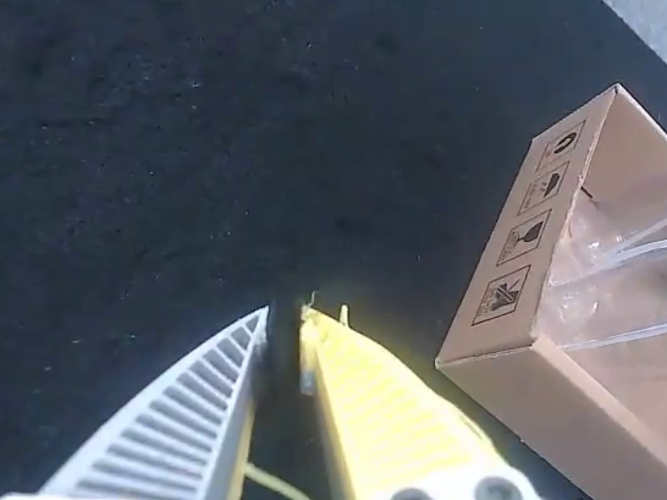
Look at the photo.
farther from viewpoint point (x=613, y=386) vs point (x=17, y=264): Point (x=613, y=386).
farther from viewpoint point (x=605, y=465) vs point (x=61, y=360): Point (x=605, y=465).
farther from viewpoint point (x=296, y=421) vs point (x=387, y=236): Point (x=387, y=236).
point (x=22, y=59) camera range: 18.9cm.
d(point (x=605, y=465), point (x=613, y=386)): 6.3cm.
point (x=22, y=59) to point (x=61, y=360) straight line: 10.4cm.
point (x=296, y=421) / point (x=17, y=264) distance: 9.8cm.
